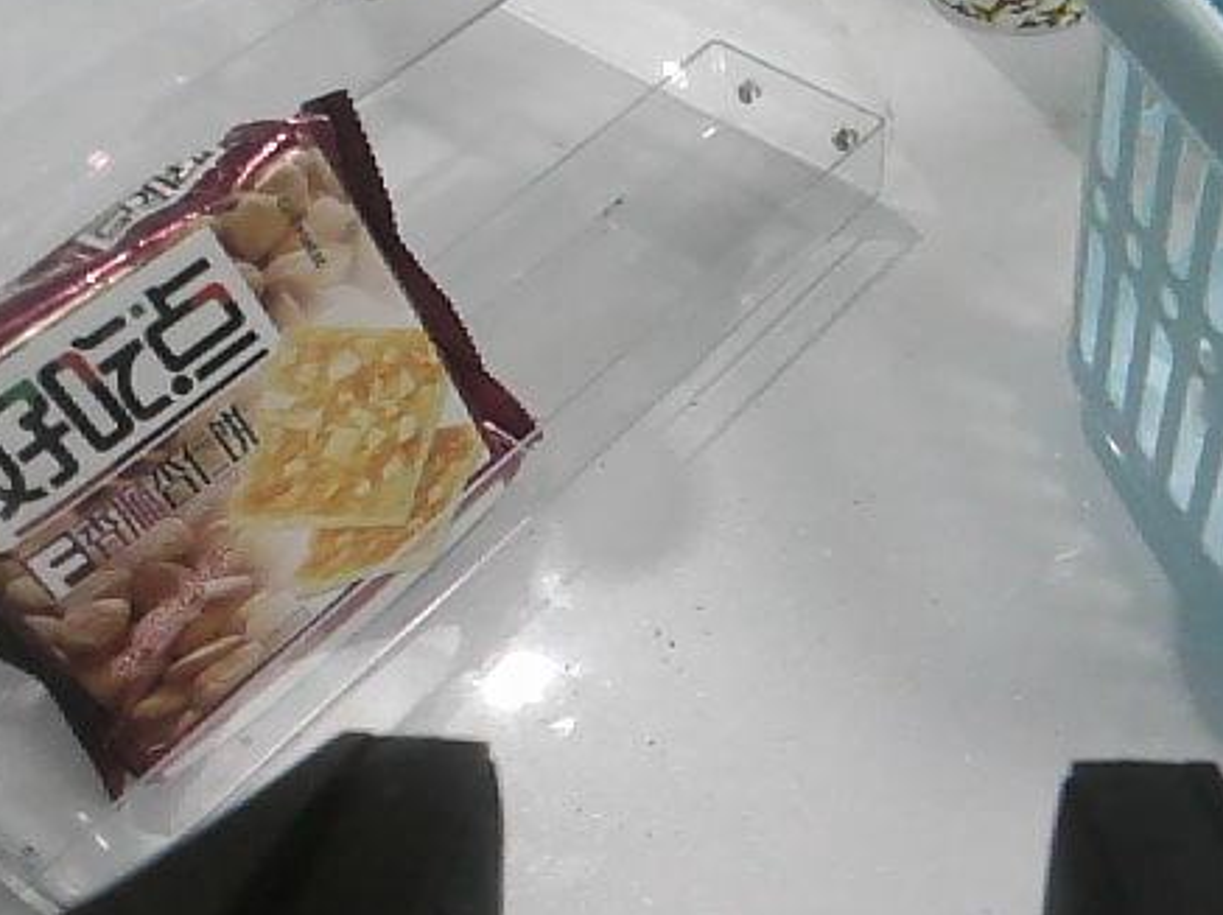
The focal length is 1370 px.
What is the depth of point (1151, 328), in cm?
35.6
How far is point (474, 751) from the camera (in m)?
0.112
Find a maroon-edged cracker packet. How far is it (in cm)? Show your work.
Position in the image: (222, 418)
Edges: (65, 243), (338, 619)
Size in pixels = sqrt((338 - 65)^2 + (619 - 243)^2) = 465 px
True size: about 11.5 cm
Distance = focal length * true size / size in pixels = 1370 * 11.5 / 465 = 33.9 cm
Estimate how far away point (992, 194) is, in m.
0.500
